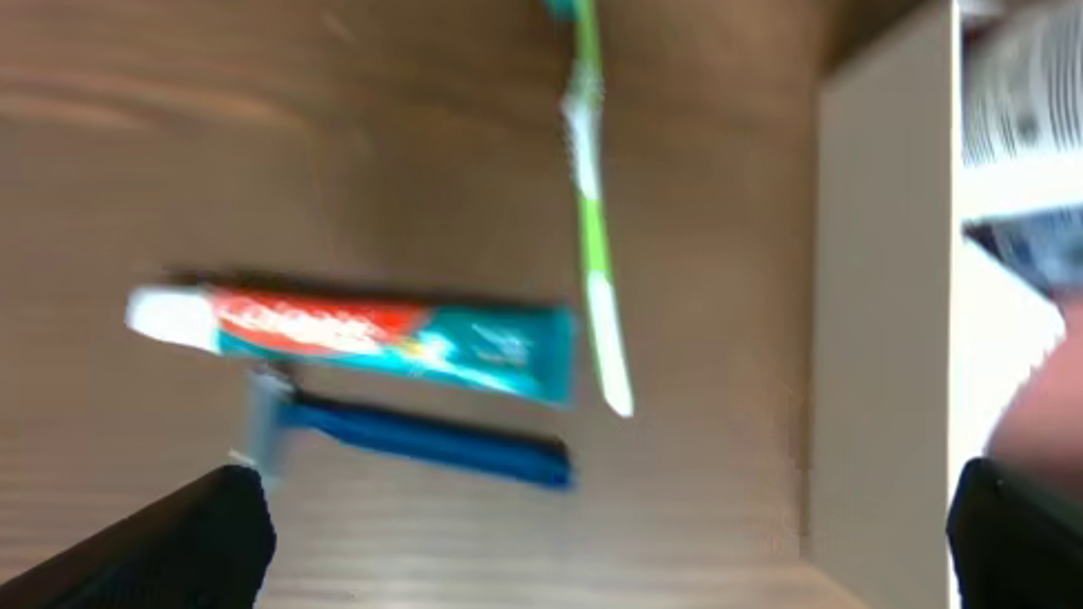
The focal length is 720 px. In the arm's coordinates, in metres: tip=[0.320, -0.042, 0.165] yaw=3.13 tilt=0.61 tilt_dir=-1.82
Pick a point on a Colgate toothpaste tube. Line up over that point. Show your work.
Colgate toothpaste tube: pixel (470, 346)
Going straight down, the gripper lands at: (508, 399)
Offset right in the image ≈ -0.015 m
Offset up in the image ≈ 0.019 m
Image right, in the arm's axes = (cos(yaw), sin(yaw)) = (cos(3.13), sin(3.13)) = (-1.000, 0.012)
Image up, in the arm's axes = (-sin(yaw), cos(yaw)) = (-0.012, -1.000)
Move = offset right * image right + offset up * image up = -0.015 * (-1.000, 0.012) + 0.019 * (-0.012, -1.000) = (0.015, -0.019) m
Goal = tip + move = (0.320, -0.042) + (0.015, -0.019) = (0.335, -0.061) m
Length of the move = sqrt(0.015^2 + (-0.019)^2) = 0.024 m
Lined up before the move (within 0.02 m)? 0.024 >= 0.02, so no
